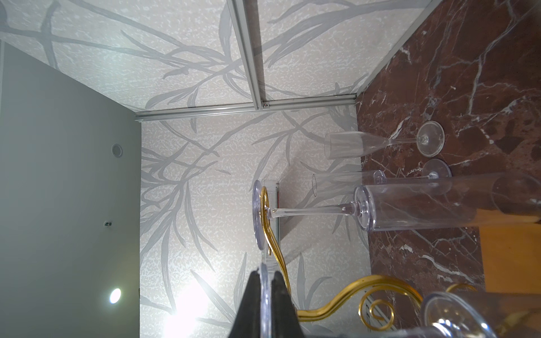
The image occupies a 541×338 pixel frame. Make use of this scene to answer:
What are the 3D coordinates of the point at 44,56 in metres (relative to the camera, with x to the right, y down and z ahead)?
(-0.568, -0.278, 0.494)

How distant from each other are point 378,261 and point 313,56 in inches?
25.39

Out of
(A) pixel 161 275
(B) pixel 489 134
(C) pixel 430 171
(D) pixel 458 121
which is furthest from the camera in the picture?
(A) pixel 161 275

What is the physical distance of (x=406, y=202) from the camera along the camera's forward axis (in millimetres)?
176

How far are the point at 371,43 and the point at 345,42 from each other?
7.5 centimetres

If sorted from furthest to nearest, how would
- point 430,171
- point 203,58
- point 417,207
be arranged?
point 203,58
point 430,171
point 417,207

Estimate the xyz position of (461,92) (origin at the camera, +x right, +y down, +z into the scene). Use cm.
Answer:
(34.0, -12.5, 32.6)

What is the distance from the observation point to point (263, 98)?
2.561 feet

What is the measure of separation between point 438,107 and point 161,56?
0.668 meters

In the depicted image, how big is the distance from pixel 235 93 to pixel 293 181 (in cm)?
40.8

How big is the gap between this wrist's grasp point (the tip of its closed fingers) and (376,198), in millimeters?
139

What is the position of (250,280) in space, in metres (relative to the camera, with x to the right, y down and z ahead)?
(-0.006, 0.046, 0.084)

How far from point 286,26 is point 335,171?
535 millimetres

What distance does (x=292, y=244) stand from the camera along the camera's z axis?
2.583 ft

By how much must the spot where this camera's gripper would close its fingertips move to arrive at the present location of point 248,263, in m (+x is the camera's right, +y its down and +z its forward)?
(-0.062, 0.311, 0.699)

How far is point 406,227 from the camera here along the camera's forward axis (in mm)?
182

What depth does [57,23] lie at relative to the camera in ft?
1.341

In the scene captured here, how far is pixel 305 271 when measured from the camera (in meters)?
0.775

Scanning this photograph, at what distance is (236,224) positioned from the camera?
80.9 cm

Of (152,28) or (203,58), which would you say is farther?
(203,58)

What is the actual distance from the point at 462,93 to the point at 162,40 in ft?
2.079

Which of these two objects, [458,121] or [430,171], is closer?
[458,121]

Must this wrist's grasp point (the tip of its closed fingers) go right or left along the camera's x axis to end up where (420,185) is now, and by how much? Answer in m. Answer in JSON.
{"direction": "right", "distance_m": 0.153}

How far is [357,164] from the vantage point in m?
0.790

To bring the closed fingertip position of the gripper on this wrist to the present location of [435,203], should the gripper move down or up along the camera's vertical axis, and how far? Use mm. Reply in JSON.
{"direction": "up", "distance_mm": 22}

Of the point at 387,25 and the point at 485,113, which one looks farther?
the point at 387,25

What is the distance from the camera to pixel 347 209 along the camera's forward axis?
7.74 inches
